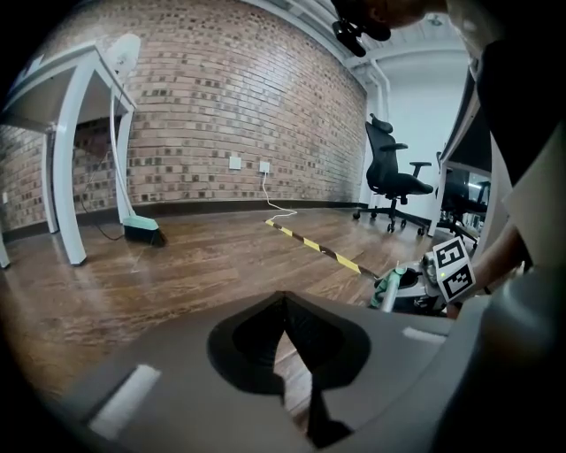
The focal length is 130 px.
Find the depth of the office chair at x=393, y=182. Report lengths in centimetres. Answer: Its depth is about 89.3 cm.
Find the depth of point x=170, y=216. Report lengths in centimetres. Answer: Its depth is about 75.9 cm.
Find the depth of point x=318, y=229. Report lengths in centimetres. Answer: Its depth is about 78.1 cm.
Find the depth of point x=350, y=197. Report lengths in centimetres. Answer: Its depth is about 209.2 cm.
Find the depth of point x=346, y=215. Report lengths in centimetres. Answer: Its depth is about 138.6 cm.
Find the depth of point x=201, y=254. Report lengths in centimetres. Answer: Its depth is about 40.1 cm.
